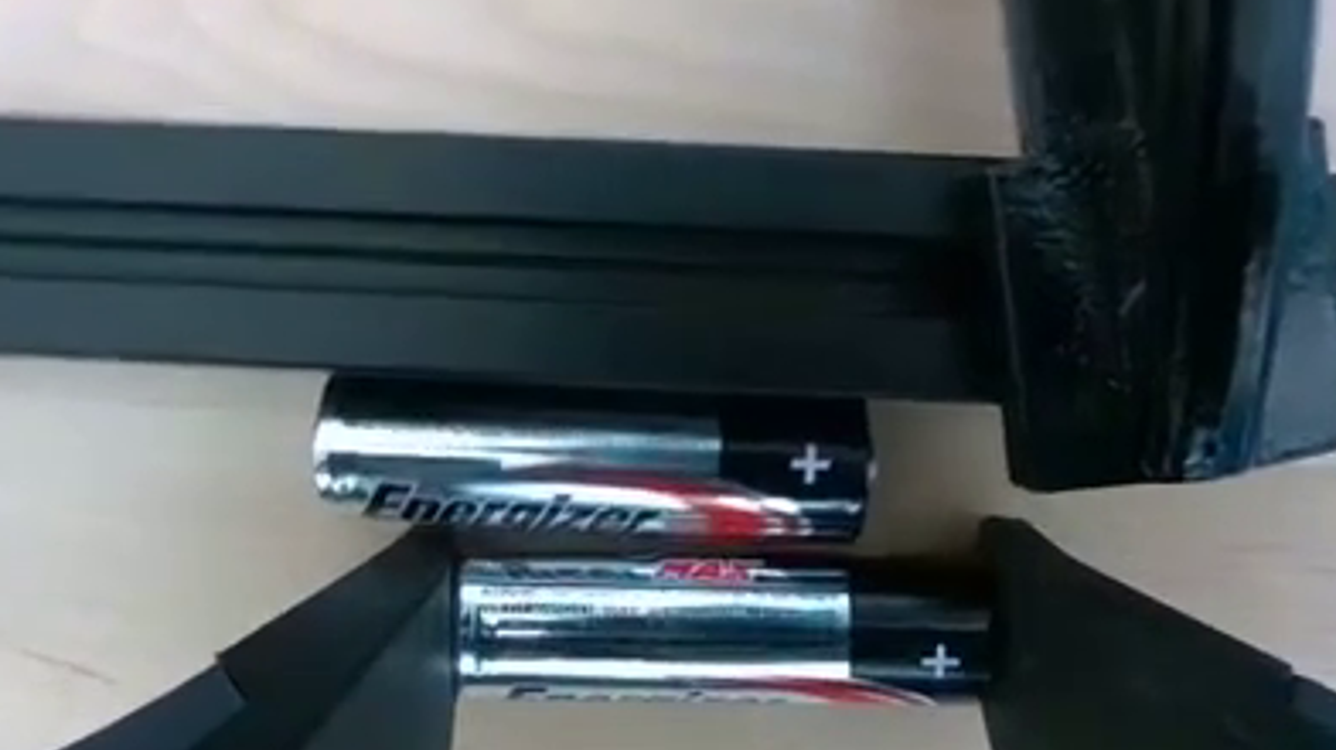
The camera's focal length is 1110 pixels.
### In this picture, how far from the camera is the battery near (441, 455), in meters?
About 0.087 meters.

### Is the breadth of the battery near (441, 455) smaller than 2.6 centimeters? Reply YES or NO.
YES.

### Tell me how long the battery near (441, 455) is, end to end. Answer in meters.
Estimated 0.044 meters.

